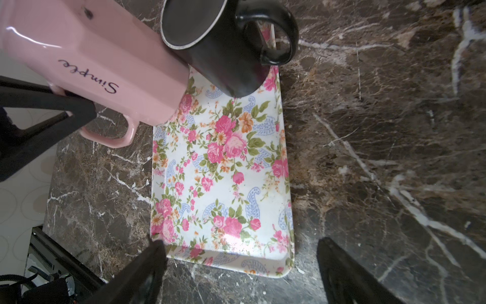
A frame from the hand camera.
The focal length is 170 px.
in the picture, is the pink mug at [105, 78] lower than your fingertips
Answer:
No.
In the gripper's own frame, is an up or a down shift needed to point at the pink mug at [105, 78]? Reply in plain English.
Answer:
Move the gripper up.
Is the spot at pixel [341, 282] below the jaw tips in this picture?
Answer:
Yes.
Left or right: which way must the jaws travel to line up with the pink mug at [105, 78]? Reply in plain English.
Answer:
Should be left.
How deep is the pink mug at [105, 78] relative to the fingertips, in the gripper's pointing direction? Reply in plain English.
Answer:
85mm or so.
